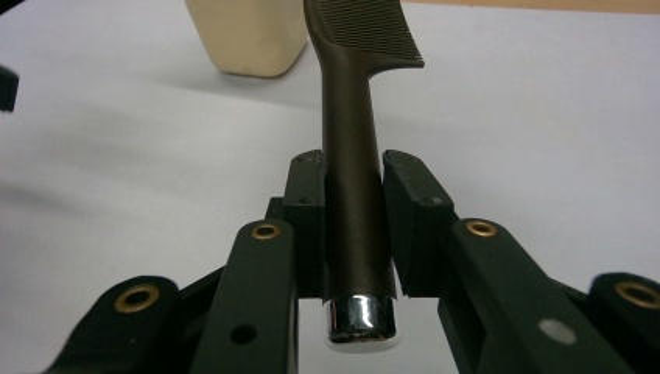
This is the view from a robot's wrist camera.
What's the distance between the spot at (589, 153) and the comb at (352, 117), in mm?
Estimated: 210 millimetres.
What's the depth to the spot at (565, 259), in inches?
I'd say 7.3 inches.
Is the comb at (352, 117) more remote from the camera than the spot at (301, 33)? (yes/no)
no
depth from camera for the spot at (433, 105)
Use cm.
The camera is 27.4 centimetres from the spot at (433, 105).
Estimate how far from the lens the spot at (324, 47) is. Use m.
0.142 metres or so.
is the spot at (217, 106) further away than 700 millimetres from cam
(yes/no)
no
